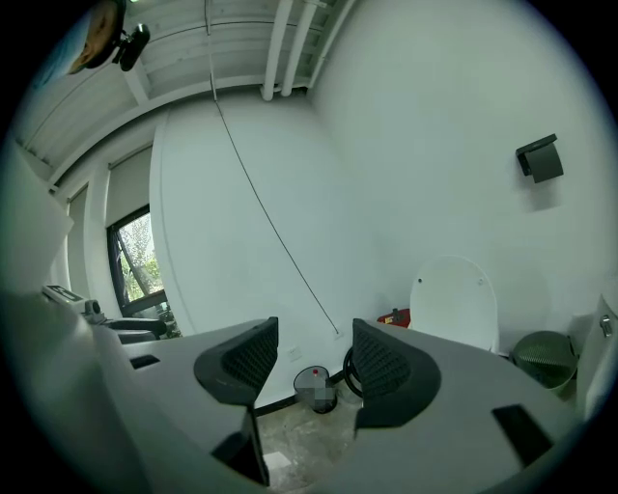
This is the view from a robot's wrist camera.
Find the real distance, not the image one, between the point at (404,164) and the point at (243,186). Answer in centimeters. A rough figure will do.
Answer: About 103 cm
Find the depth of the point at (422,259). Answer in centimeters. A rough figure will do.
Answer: About 80 cm
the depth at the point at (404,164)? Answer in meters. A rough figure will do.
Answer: About 0.72 m
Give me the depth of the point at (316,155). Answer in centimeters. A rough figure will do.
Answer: About 110 cm
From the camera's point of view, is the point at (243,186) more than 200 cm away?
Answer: No
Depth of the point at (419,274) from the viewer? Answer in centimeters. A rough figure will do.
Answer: About 54 cm
